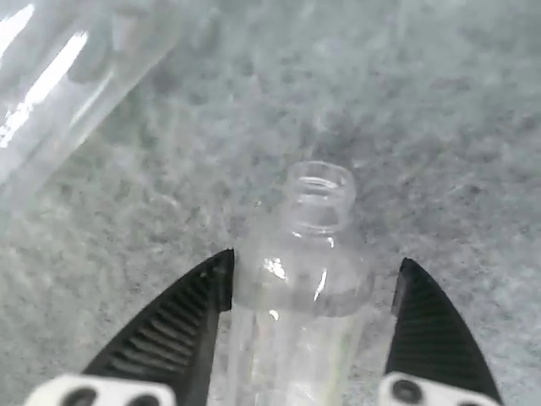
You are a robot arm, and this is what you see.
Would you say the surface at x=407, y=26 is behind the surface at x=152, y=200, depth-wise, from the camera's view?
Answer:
no
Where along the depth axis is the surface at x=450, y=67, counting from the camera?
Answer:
The camera sees the surface at x=450, y=67 at a depth of 4.2 in.
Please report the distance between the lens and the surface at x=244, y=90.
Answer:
Along the camera's viewing axis, the surface at x=244, y=90 is 4.5 in out.
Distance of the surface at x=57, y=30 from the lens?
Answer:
The surface at x=57, y=30 is at a depth of 4.4 in.
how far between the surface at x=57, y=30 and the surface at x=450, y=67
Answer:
The 3D distance between the surface at x=57, y=30 and the surface at x=450, y=67 comes to 4.5 in.
